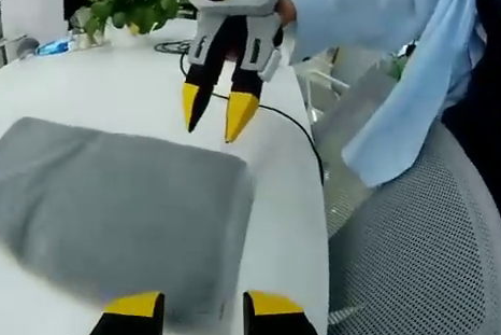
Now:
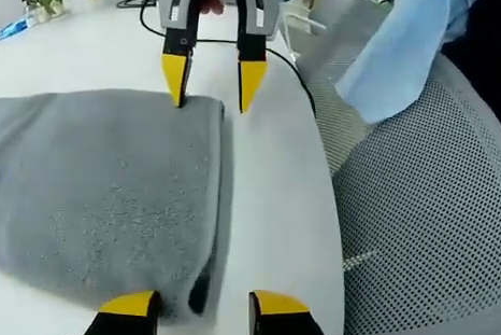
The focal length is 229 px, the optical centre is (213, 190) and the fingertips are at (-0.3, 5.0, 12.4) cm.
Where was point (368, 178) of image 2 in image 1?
[362, 238]
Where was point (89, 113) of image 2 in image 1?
[129, 154]
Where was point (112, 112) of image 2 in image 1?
[149, 156]
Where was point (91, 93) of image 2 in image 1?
[131, 138]
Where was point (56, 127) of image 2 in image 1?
[98, 161]
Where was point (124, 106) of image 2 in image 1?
[159, 152]
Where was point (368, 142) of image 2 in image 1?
[365, 206]
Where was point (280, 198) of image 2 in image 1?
[283, 249]
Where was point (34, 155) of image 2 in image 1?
[78, 182]
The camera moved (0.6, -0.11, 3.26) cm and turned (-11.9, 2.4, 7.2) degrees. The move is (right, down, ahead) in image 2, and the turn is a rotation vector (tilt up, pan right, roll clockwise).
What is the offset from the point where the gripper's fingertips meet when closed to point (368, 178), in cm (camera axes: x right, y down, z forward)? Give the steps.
Same point in image 1: (362, 238)
Lens distortion: too large to triangulate
Depth by eye ≈ 18.3 cm
Right of the camera ≈ 14.8 cm
Down from the camera ≈ -1.2 cm
Offset = (right, down, depth) − fingertips = (14.8, -1.2, 18.3) − (-0.3, 5.0, 12.4) = (15.1, -6.2, 5.9) cm
Is that point where the fingertips would close? no
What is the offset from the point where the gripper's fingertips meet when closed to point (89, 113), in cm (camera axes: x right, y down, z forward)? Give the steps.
Same point in image 1: (129, 154)
Lens distortion: too large to triangulate
Depth by eye ≈ 18.2 cm
Right of the camera ≈ -11.5 cm
Down from the camera ≈ -7.2 cm
Offset = (right, down, depth) − fingertips = (-11.5, -7.2, 18.2) − (-0.3, 5.0, 12.4) = (-11.2, -12.2, 5.8) cm
Is that point where the fingertips would close? no
